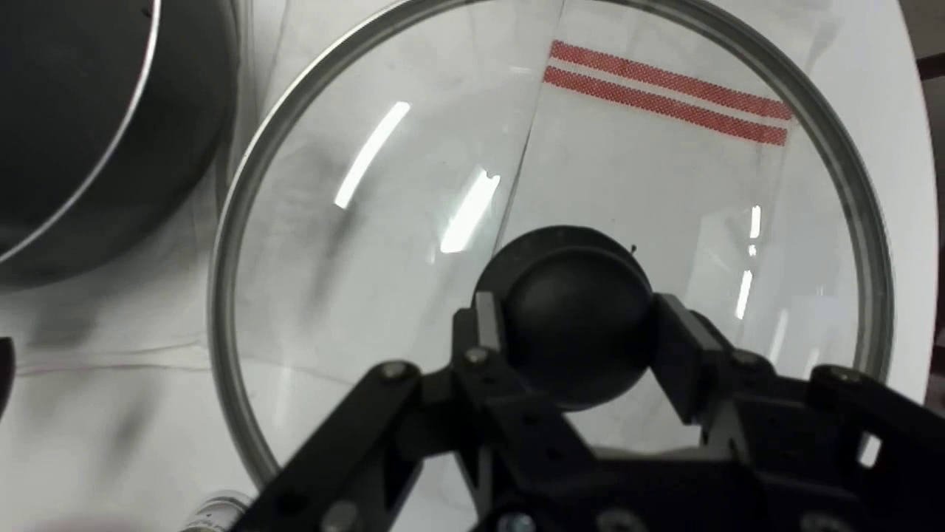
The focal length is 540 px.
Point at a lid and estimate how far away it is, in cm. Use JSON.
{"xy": [497, 119], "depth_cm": 30.3}
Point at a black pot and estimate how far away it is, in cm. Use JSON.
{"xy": [119, 65], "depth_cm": 29.9}
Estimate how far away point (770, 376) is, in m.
0.12
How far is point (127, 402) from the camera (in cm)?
30.6
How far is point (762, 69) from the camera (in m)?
0.20
